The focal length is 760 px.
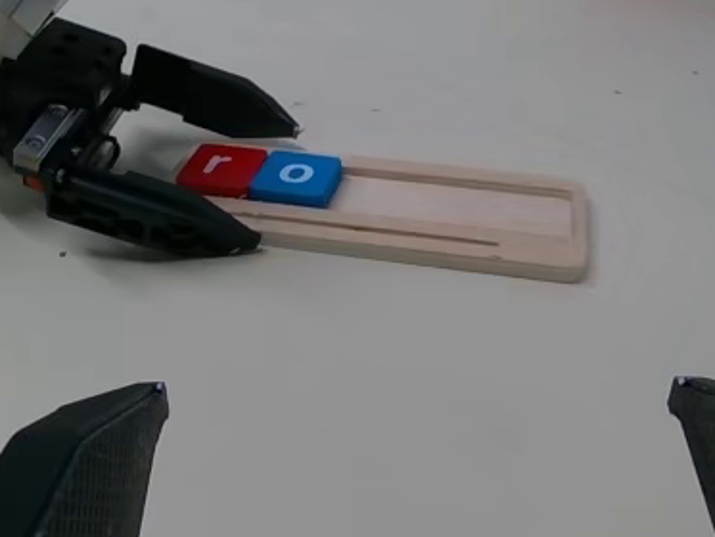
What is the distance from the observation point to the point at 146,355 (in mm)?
237

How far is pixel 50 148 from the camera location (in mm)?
266

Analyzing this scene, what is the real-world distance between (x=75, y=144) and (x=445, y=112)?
17.3cm

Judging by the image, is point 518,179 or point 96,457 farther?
point 518,179

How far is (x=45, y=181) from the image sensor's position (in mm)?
266

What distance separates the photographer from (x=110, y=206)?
0.269m

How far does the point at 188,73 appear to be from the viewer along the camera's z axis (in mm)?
327

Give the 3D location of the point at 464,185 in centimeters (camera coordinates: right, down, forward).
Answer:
(4.4, -3.4, 31.6)

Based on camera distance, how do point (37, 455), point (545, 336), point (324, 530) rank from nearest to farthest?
point (37, 455), point (324, 530), point (545, 336)

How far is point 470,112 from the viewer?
36.8 centimetres

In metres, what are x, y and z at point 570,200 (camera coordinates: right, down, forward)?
(0.085, -0.027, 0.307)

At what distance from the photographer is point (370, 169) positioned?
1.050ft

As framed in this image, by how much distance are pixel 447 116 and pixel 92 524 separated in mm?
315

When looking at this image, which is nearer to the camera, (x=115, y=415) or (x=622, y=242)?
(x=115, y=415)

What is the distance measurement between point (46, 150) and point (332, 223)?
0.105 meters

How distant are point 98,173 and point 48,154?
0.058 ft

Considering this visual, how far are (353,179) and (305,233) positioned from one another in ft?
0.152

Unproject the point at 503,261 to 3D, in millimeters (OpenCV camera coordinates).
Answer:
(52, -2, 271)

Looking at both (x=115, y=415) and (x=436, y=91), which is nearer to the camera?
(x=115, y=415)

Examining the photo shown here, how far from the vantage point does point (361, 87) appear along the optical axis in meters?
0.387

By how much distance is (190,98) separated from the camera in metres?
0.332

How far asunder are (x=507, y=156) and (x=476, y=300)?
3.95 inches

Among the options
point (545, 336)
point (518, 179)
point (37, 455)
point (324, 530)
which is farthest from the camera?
point (518, 179)
